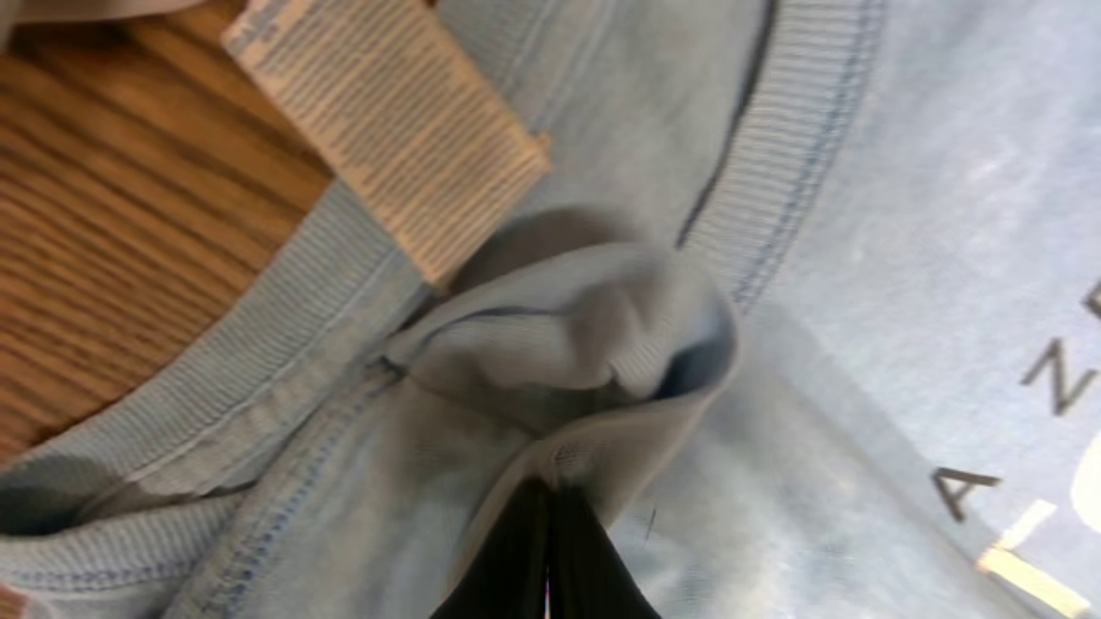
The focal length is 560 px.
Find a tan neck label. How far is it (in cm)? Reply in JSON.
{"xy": [356, 62], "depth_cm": 8.4}
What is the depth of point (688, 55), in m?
0.087
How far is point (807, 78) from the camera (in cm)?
8.9
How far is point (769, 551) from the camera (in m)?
0.113
